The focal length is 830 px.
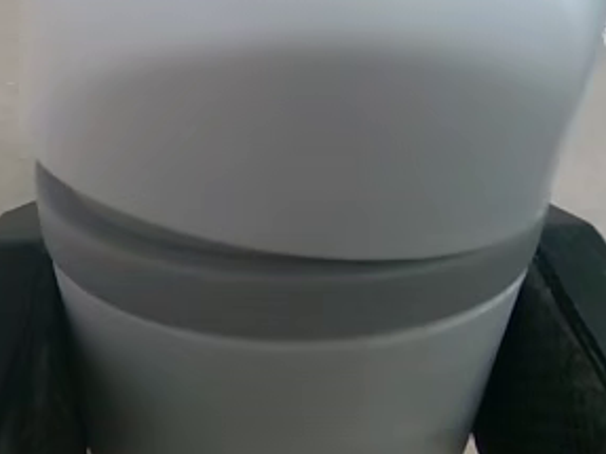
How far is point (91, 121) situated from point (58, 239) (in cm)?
1.3

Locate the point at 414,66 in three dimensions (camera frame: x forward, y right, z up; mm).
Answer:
(55, 7, 11)

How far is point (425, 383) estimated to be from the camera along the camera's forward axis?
0.07 meters

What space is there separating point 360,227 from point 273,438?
0.02 m

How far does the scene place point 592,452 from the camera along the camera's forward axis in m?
0.07

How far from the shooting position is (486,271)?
0.216ft

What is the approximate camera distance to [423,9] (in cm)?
5.4

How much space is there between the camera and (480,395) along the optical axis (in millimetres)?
80

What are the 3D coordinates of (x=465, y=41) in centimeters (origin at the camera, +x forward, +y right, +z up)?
(5.5, 1.1, 1.2)

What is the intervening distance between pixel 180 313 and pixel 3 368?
0.046ft

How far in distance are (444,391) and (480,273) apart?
13 mm

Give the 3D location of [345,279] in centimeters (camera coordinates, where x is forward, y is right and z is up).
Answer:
(6.1, 0.3, -0.4)

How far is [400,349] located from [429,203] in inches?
0.51

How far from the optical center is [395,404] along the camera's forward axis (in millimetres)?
70

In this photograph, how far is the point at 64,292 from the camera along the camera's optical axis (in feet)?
0.23

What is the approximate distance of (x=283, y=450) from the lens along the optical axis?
0.233 ft

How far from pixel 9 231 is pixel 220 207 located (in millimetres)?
29

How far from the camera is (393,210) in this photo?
2.32 inches
